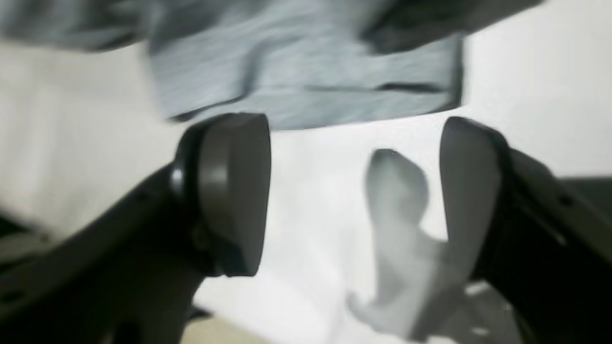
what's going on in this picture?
two dark gripper fingers are held open over a pale surface, with some rumpled grey-blue fabric just beyond them.

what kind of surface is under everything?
it's a plain, pale, whitish surface.

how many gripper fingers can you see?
there are two gripper fingers.

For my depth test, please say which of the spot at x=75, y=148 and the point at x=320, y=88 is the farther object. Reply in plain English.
Of the spot at x=75, y=148 and the point at x=320, y=88, the one farther from the camera is the spot at x=75, y=148.

